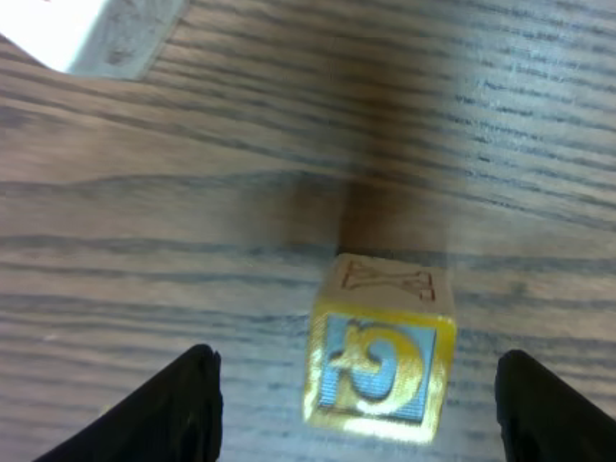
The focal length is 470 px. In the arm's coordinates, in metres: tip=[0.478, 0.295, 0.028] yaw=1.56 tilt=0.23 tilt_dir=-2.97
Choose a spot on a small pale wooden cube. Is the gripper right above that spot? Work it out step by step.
Small pale wooden cube: pixel (381, 320)
Going straight down, the gripper lands at: (368, 371)
Error right in the image ≈ 0.003 m
Error up in the image ≈ 0.011 m
Image right, in the arm's axes = (cos(yaw), sin(yaw)) = (cos(1.56), sin(1.56)) = (0.011, 1.000)
Image up, in the arm's axes = (-sin(yaw), cos(yaw)) = (-1.000, 0.011)
Move = error right × image right + error up × image up = 0.003 × (0.011, 1.000) + 0.011 × (-1.000, 0.011) = (-0.011, 0.003) m
New position = tip + move = (0.478, 0.295) + (-0.011, 0.003) = (0.467, 0.298) m
Length of the move = √((-0.011)² + 0.003²) = 0.011 m
Lined up (within 0.02 m)? 0.011 < 0.02, so yes
